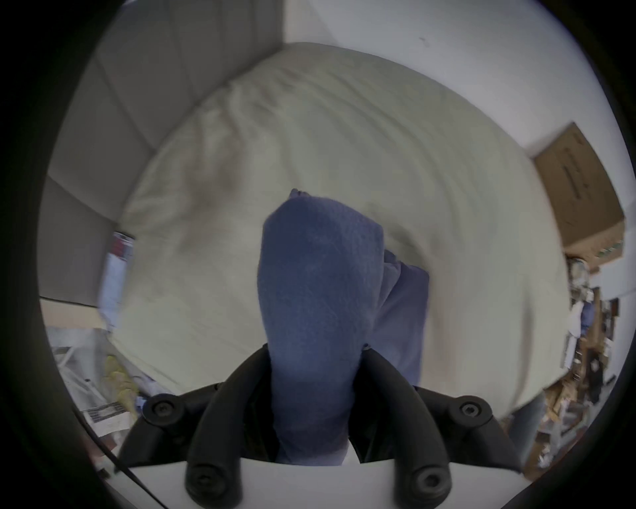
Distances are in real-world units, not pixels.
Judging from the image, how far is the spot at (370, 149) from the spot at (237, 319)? 31.6 cm
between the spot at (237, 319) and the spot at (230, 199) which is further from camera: The spot at (230, 199)
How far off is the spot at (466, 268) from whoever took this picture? 23.8 cm
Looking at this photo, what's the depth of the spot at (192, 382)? 16.7 cm
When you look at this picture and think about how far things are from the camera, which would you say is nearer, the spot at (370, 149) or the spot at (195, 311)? The spot at (195, 311)
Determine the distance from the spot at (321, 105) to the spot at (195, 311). 41.2 cm
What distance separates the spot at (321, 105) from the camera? 29.7 cm
